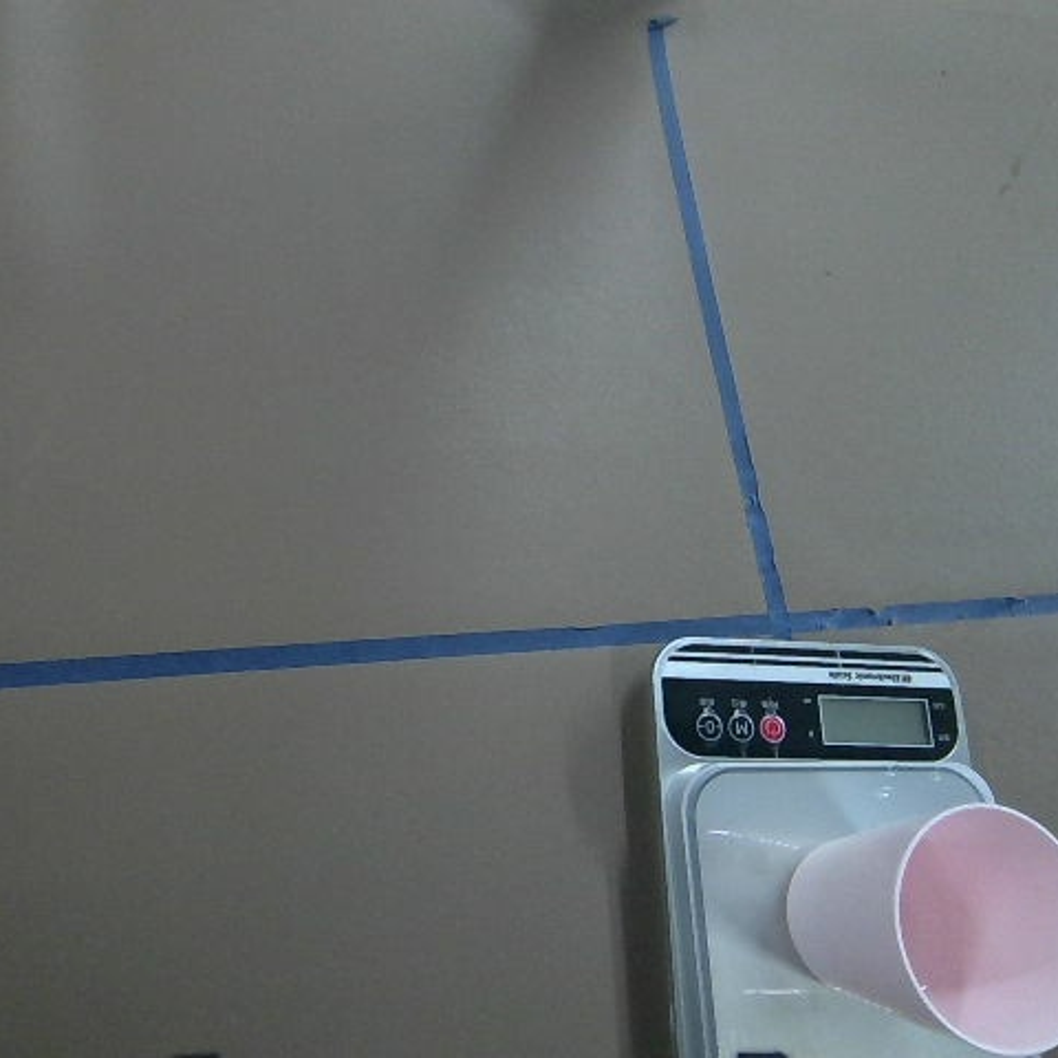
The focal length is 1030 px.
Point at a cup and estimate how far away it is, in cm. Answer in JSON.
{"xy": [955, 915], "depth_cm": 39.1}
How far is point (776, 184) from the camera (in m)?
0.56
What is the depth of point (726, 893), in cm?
40.5
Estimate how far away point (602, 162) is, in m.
0.54
